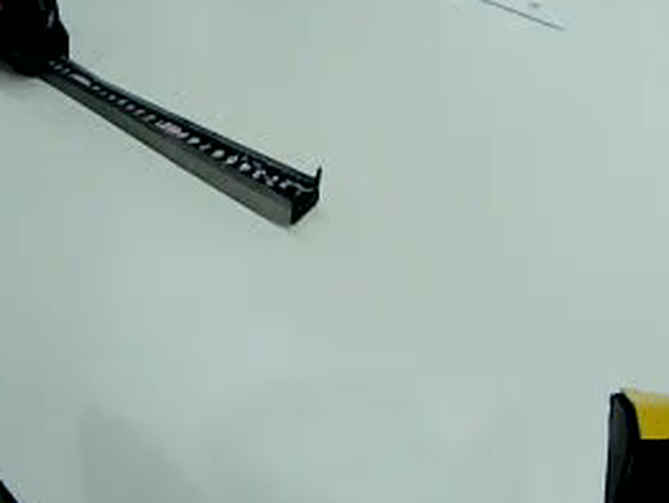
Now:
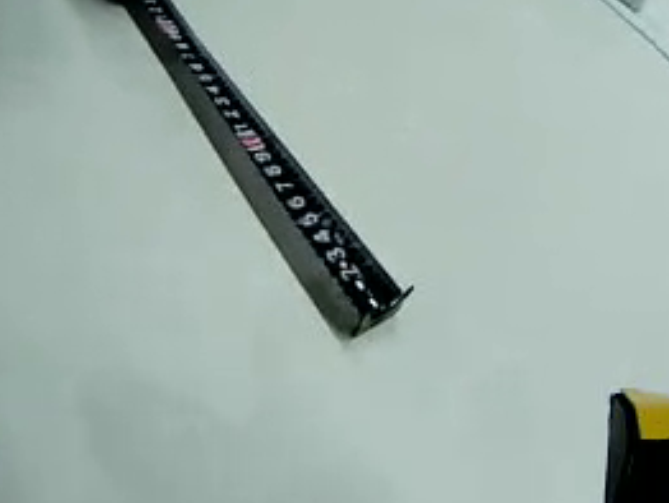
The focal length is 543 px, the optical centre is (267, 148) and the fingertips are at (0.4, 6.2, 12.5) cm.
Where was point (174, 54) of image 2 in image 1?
[94, 97]
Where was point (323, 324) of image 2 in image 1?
[267, 224]
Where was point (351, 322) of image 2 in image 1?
[288, 214]
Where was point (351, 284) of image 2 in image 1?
[278, 187]
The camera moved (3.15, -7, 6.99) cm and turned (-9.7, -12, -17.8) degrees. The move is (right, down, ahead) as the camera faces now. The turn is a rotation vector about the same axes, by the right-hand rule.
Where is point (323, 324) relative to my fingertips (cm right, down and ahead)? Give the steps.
Match in image 1: (267, 224)
Lens distortion: small
Without the rotation = (267, 224) rotated by (9.7, 12, 17.8) degrees = (371, 147)
Shift in y = 147 − 324 = -177 px
Pixels from centre = 147 − 148 = -1 px
Depth = (focal length × move down − pixels from centre × move ahead) / shift = (543 × (-7) − (-1) × 6.99) / (-177) = (-3801 − (-6.99)) / (-177) = -3794.01 / (-177) = 21.4 cm
Right of the camera ≈ 2.3 cm
Down from the camera ≈ 7.2 cm
Offset = (right, down, depth) − fingertips = (2.3, 7.2, 21.4) − (0.4, 6.2, 12.5) = (1.9, 1.0, 8.9) cm
Between the fingers? no
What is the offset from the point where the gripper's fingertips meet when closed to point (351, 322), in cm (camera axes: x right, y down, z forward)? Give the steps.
Match in image 1: (288, 214)
Lens distortion: small
Without the rotation = (288, 214) rotated by (9.7, 12, 17.8) degrees = (395, 145)
Shift in y = 145 − 322 = -177 px
Pixels from centre = 145 − 148 = -3 px
Depth = (focal length × move down − pixels from centre × move ahead) / shift = (543 × (-7) − (-3) × 6.99) / (-177) = (-3801 − (-20.97)) / (-177) = -3780.03 / (-177) = 21.4 cm
Right of the camera ≈ 3.4 cm
Down from the camera ≈ 7.2 cm
Offset = (right, down, depth) − fingertips = (3.4, 7.2, 21.4) − (0.4, 6.2, 12.5) = (3.0, 1.0, 8.9) cm
Between the fingers? no
